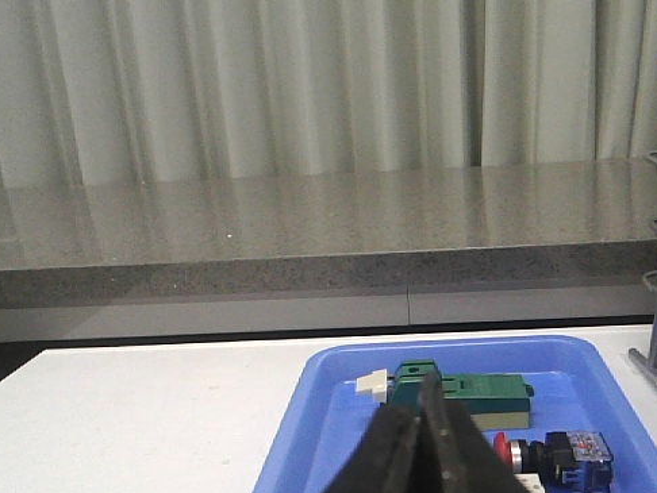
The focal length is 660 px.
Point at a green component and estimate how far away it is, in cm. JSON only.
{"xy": [495, 399], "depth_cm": 51.8}
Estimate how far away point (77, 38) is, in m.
1.200
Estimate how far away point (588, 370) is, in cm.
56.5
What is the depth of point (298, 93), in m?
1.213
